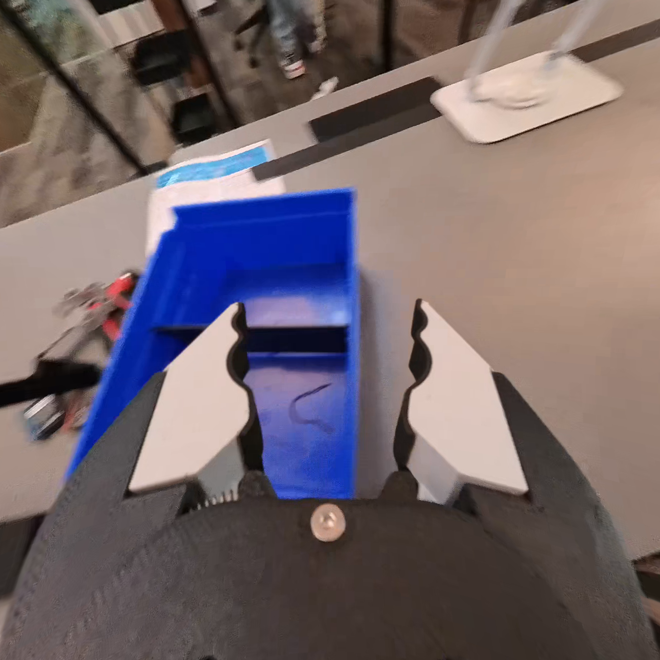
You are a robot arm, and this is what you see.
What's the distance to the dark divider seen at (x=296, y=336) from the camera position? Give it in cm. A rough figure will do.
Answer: Around 28 centimeters.
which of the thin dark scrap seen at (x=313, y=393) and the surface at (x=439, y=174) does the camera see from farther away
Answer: The surface at (x=439, y=174).
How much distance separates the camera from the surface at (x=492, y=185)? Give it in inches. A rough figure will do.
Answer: The camera is 15 inches from the surface at (x=492, y=185).
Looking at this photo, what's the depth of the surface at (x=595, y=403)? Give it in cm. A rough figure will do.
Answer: Depth: 26 centimeters.
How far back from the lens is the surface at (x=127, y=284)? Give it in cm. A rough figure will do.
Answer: The surface at (x=127, y=284) sits about 42 centimeters away.
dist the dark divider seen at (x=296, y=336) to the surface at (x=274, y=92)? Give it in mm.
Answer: The distance is about 2356 millimeters.
